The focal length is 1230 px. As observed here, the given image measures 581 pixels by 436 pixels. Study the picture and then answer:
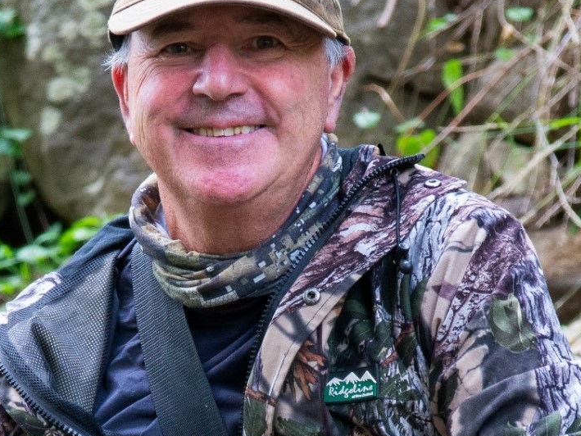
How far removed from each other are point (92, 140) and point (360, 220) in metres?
2.52

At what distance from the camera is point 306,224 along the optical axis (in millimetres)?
2139

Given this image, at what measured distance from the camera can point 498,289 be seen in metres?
1.92

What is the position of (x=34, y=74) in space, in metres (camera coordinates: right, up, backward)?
(-0.95, 0.53, -4.59)

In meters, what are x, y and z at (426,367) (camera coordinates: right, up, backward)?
(0.22, -0.24, -1.98)

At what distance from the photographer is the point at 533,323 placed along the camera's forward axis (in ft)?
6.27

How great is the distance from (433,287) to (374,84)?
101 inches

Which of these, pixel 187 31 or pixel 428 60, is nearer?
pixel 187 31

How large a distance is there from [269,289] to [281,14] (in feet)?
1.53

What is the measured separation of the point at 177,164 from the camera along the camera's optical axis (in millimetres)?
2150

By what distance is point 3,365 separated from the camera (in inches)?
82.2

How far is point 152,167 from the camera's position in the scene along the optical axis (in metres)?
2.18

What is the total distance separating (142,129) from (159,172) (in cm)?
8

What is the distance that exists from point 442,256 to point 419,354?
162 mm

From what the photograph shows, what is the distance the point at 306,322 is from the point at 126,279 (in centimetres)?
47

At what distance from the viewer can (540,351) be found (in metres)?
1.88

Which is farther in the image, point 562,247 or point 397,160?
point 562,247

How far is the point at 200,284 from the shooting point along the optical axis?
2.15 metres

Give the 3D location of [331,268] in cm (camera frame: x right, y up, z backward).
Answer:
(7, -8, -205)

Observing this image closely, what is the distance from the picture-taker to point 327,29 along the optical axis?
6.87 feet
